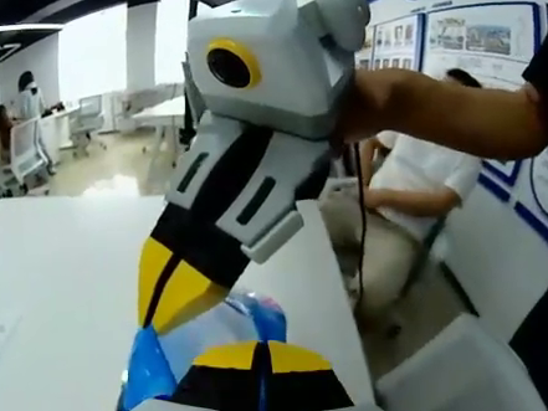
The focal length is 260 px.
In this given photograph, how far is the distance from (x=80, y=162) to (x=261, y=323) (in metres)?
3.977

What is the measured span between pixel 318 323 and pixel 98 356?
0.327 meters

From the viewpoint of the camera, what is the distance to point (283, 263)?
0.469 meters

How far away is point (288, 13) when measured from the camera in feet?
0.268

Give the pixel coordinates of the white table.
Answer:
[14, 291]

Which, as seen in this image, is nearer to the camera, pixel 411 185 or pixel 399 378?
pixel 399 378

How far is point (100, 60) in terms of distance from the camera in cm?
329.0

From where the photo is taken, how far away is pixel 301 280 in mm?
436

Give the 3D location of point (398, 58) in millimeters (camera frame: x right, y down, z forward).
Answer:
(1255, -1485, 2128)

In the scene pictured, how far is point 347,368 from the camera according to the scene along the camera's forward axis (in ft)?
0.951

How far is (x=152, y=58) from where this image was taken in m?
3.521

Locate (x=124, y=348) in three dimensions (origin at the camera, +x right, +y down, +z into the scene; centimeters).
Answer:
(-20.6, 19.6, 28.1)

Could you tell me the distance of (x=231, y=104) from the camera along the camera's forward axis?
0.420 feet

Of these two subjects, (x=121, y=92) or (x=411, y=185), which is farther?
(x=121, y=92)

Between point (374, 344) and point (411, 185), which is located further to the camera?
point (374, 344)

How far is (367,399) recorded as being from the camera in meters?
0.247

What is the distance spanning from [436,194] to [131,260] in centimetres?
85.5

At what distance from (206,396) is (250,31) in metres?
0.124

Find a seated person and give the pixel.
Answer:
[411, 191]
